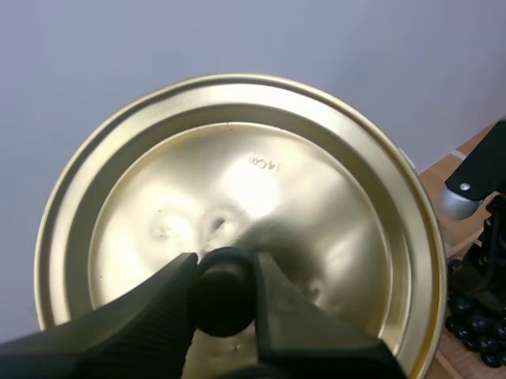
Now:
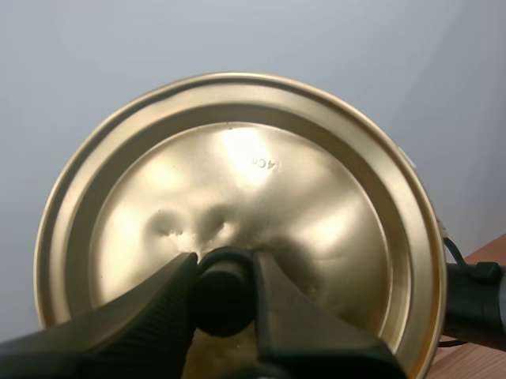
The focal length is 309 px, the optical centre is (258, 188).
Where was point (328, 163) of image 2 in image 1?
moved
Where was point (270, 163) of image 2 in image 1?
moved
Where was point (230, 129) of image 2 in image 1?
moved
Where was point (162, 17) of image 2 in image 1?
out of view
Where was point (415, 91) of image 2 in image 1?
out of view
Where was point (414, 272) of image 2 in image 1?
moved
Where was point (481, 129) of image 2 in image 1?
out of view
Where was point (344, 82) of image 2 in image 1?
out of view
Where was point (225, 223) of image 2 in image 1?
moved
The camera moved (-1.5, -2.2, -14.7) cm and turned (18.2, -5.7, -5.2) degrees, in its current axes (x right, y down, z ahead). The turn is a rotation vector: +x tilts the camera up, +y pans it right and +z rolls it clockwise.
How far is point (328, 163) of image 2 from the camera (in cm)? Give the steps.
Same point in image 1: it moved, so can't triangulate
Depth by eye ≈ 13.7 cm
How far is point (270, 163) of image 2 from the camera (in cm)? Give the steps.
Same point in image 1: it moved, so can't triangulate
Depth by eye ≈ 13.9 cm
